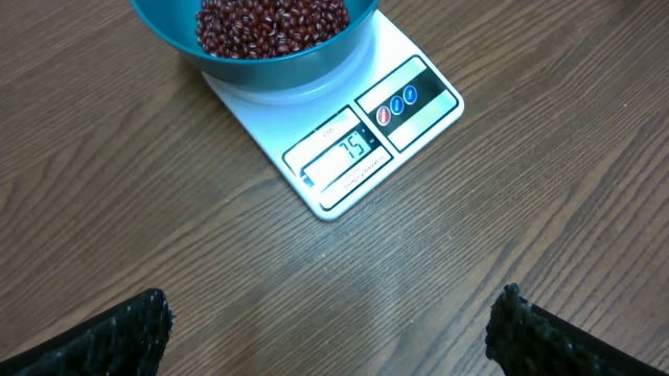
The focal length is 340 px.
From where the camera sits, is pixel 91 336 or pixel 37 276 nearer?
pixel 91 336

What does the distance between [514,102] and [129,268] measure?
0.340 m

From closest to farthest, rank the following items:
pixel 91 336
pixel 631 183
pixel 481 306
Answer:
pixel 91 336
pixel 481 306
pixel 631 183

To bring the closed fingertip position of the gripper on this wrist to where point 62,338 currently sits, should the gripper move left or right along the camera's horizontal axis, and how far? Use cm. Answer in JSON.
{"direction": "left", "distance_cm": 5.2}

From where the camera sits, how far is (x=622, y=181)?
271mm

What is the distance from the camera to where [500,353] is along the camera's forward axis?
0.095 m

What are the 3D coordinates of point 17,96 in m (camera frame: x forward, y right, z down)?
(0.294, -0.279, -0.081)

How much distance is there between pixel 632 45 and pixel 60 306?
20.56 inches

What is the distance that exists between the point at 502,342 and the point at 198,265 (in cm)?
22.2

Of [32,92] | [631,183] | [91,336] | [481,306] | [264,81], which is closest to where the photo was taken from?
[91,336]

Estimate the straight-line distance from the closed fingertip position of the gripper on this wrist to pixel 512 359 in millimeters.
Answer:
49

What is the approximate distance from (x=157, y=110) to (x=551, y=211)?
33.5cm

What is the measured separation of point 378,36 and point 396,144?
94 mm

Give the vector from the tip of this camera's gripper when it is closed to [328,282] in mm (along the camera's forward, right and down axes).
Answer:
(157, -4, 36)

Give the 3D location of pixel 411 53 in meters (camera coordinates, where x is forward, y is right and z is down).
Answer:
(0.277, 0.062, -0.111)

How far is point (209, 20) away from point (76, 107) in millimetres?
145

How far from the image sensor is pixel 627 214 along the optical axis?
0.866ft

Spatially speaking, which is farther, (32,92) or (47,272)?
(32,92)

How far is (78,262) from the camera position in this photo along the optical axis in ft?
0.844

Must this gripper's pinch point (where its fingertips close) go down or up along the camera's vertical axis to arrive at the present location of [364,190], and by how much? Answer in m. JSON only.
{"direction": "up", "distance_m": 0.032}

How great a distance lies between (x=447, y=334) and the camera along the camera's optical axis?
0.796ft

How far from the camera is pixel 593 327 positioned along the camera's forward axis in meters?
0.243

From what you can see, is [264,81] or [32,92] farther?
[32,92]

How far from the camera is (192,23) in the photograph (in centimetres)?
25.3

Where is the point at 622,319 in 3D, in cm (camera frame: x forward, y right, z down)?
(24.4, 20.9, 9.5)

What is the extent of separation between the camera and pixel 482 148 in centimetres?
27.9

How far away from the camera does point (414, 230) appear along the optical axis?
0.859 ft
